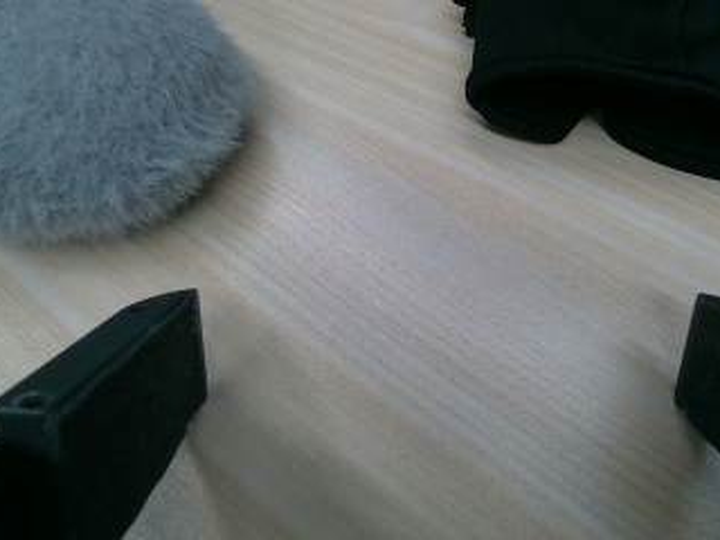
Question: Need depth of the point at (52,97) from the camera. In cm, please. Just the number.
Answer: 10.0

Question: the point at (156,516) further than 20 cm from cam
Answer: No

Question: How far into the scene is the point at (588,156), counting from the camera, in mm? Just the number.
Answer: 120

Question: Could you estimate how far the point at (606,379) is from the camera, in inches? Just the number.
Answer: 3.7

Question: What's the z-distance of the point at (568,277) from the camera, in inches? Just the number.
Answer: 4.2

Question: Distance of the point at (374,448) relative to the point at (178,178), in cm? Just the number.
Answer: 7.1

